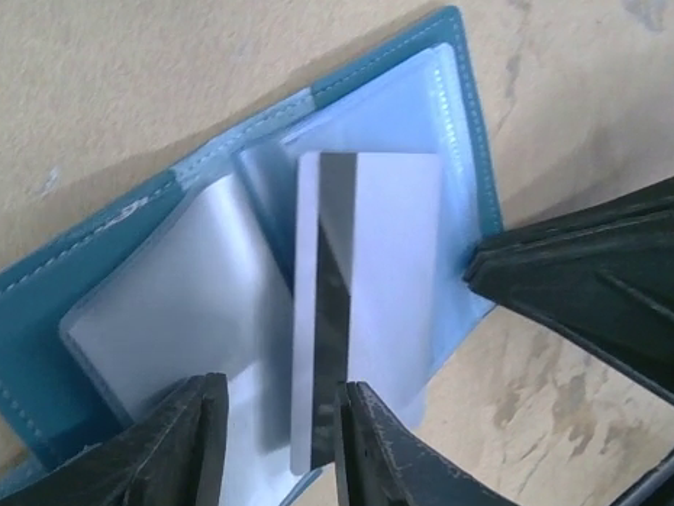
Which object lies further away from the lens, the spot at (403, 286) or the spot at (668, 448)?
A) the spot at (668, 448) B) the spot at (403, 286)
A
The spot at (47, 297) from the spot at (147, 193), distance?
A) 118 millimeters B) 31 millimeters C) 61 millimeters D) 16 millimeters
B
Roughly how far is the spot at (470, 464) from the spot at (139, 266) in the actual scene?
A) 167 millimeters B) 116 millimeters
A
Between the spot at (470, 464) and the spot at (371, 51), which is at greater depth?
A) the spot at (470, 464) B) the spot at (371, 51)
A
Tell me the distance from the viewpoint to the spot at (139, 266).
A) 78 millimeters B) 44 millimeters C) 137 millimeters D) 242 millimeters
C
